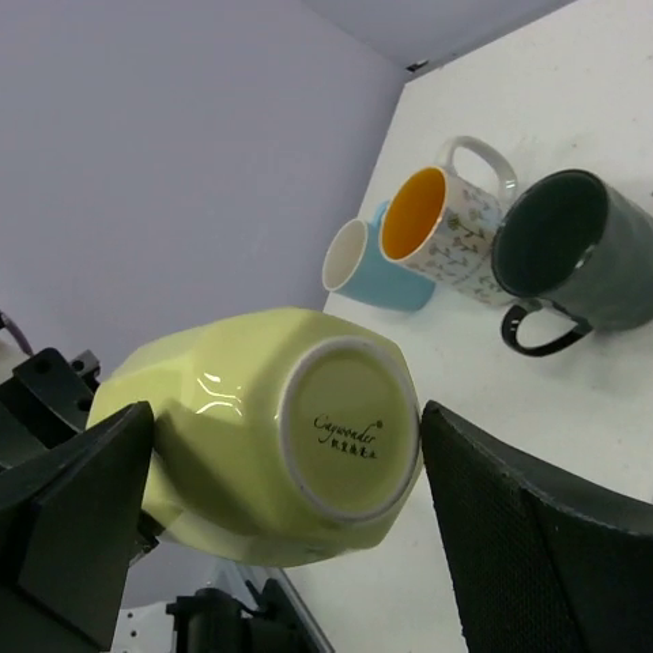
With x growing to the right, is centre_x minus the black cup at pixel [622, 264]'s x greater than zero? no
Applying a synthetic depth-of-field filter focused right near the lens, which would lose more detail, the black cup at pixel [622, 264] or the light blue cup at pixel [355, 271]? the light blue cup
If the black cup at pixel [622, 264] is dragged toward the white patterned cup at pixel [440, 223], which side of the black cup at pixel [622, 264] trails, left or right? right
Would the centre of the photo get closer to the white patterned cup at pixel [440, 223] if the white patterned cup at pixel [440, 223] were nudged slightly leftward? yes
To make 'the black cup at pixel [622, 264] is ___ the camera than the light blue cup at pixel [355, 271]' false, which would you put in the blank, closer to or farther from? farther from
